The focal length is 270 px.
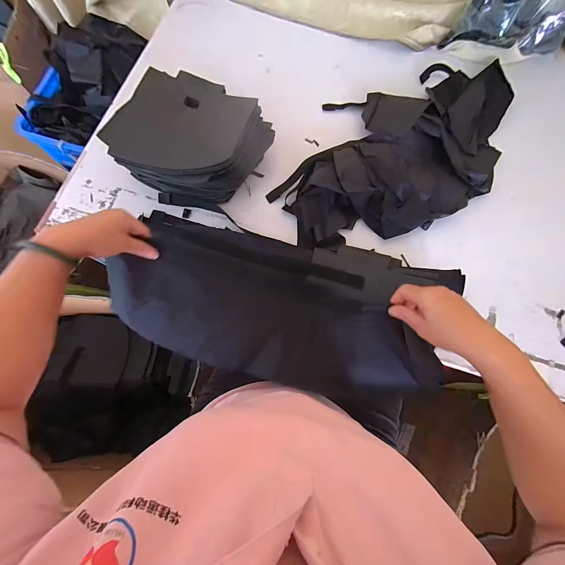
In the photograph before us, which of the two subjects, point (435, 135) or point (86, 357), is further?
point (86, 357)

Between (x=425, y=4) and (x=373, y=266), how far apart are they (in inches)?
28.02

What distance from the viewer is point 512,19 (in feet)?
1.86

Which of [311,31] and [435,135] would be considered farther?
[311,31]

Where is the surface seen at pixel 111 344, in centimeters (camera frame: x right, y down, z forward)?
(-63.2, 22.9, 99.9)

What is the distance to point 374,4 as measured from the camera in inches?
25.59

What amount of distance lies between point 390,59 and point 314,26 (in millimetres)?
217

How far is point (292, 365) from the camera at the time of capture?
1.391 feet

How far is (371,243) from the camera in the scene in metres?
0.52

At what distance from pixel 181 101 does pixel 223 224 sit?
0.752ft

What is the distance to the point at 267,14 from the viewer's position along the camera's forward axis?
0.68m

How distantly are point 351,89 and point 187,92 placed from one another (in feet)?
1.18

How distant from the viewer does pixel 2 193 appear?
0.93m

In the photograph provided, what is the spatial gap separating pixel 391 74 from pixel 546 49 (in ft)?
1.18

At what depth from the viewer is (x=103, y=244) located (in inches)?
13.88

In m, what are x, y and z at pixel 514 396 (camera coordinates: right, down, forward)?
(0.243, 0.120, 0.284)

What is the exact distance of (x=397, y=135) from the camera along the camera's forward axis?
0.54 m

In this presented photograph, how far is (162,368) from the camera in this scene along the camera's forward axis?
0.85 m

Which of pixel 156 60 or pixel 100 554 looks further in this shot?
pixel 156 60

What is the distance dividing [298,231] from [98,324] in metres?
0.86

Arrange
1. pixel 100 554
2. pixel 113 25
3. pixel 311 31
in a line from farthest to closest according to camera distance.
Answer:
pixel 113 25 → pixel 311 31 → pixel 100 554

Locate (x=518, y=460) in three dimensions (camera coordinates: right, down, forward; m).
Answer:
(0.255, 0.193, 0.292)

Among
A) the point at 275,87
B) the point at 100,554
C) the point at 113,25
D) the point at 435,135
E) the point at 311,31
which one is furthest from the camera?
the point at 113,25
